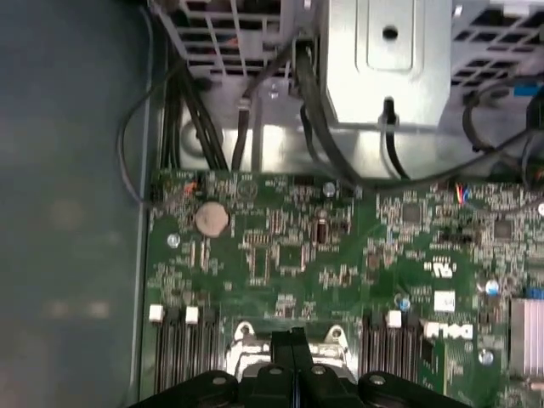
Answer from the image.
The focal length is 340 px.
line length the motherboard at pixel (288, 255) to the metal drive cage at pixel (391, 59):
122 mm
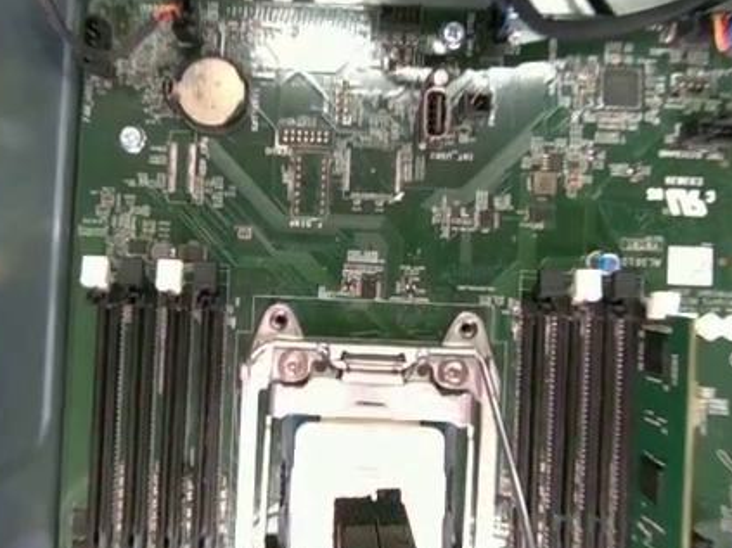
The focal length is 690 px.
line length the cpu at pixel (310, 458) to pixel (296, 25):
128 mm
